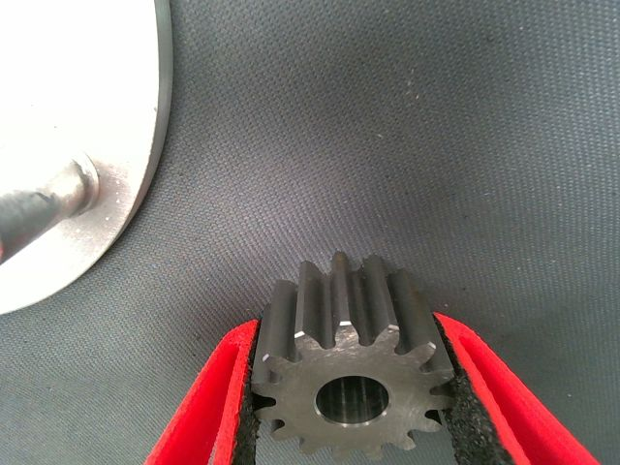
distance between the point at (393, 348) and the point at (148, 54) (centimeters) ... 6.9
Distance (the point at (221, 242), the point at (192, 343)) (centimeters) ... 3.3
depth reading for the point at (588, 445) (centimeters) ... 12.2
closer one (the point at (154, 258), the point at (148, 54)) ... point at (148, 54)
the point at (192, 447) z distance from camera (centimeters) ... 6.4
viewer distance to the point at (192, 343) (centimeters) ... 10.1
